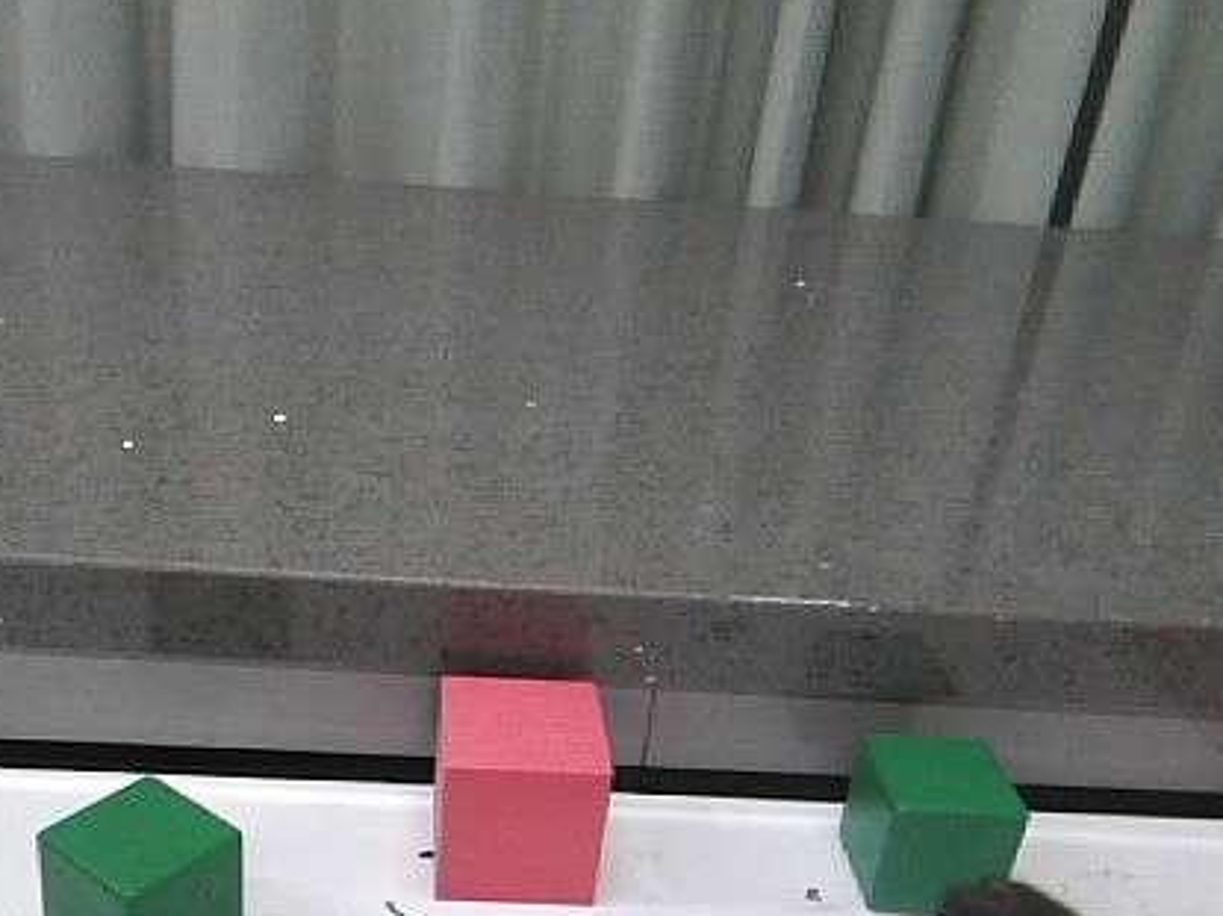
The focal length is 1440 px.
will need to grip the big pink block at pixel x=526, y=770, how wide is it
In cm, please. Answer: Approximately 6.0 centimetres.
From where this photo was taken, how far away is the big pink block at pixel x=526, y=770 in cm? Answer: Approximately 49.9 centimetres.
If you stretched a string from the green cube at pixel x=139, y=873 straight to the big pink block at pixel x=526, y=770, how long would it be in cm? Answer: Approximately 13.4 centimetres.
